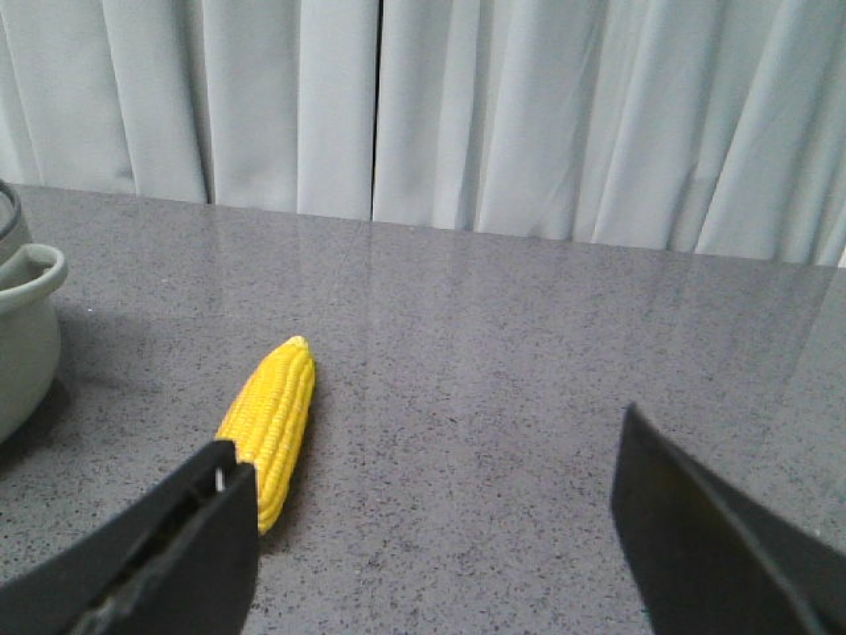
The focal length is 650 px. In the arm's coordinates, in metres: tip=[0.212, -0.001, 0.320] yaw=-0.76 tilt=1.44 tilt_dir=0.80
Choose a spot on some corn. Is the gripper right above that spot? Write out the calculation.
Corn: pixel (266, 420)
Spot straight below the gripper: below the picture
Gap right in the picture ≈ -0.086 m
Gap up in the picture ≈ 0.217 m
Picture right, in the arm's axes = (cos(yaw), sin(yaw)) = (cos(-0.76), sin(-0.76)) = (0.725, -0.689)
Picture up, in the arm's axes = (-sin(yaw), cos(yaw)) = (0.689, 0.725)
Move = gap right × picture right + gap up × picture up = -0.086 × (0.725, -0.689) + 0.217 × (0.689, 0.725) = (0.087, 0.217) m
New position = tip + move = (0.212, -0.001) + (0.087, 0.217) = (0.299, 0.216) m
Distance to move = √(0.087² + 0.217²) = 0.234 m
Lined up (within 0.02 m)? 0.234 ≥ 0.02, so no
